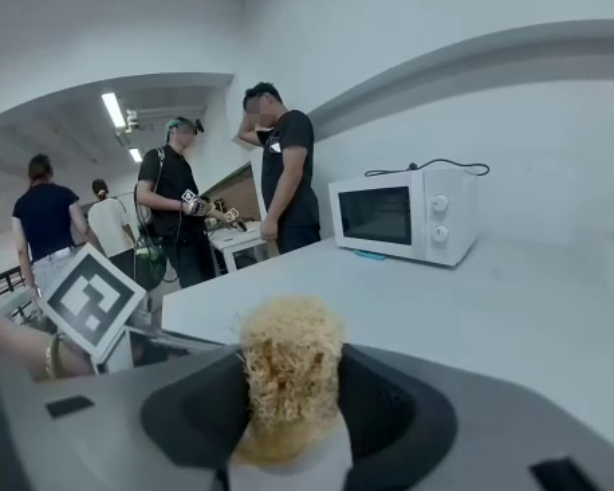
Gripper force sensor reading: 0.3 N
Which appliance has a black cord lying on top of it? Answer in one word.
Microwave
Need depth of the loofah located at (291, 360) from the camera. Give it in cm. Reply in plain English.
I'd say 8.1 cm.
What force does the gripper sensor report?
0.3 N
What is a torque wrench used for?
It tightens a bolt or nut to a specific torque.
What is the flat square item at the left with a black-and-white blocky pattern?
A fiducial marker tag
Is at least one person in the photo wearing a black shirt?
Yes, at least one is.
